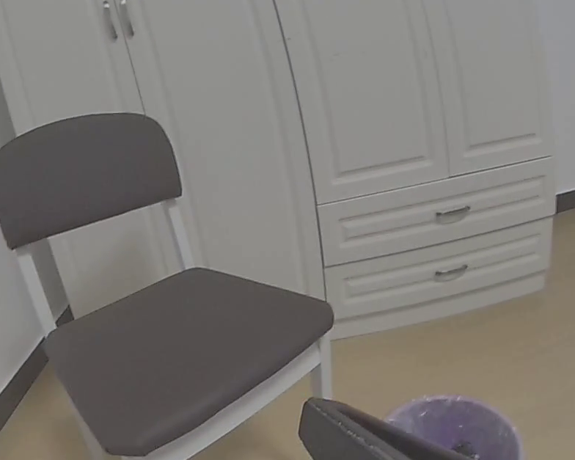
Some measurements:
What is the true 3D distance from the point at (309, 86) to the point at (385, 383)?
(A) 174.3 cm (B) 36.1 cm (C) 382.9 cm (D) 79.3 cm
(D) 79.3 cm

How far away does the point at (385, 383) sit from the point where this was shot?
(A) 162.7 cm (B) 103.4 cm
(B) 103.4 cm

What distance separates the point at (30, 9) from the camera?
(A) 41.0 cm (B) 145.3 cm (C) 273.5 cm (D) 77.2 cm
(D) 77.2 cm

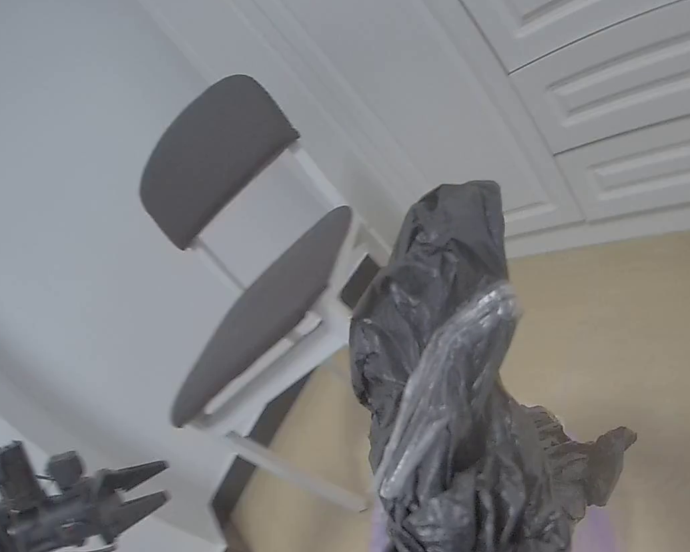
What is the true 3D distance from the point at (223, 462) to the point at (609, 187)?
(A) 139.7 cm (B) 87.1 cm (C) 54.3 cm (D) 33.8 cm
(A) 139.7 cm

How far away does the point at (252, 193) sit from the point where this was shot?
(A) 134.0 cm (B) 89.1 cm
(A) 134.0 cm

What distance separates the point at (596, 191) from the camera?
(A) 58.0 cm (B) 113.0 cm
(A) 58.0 cm

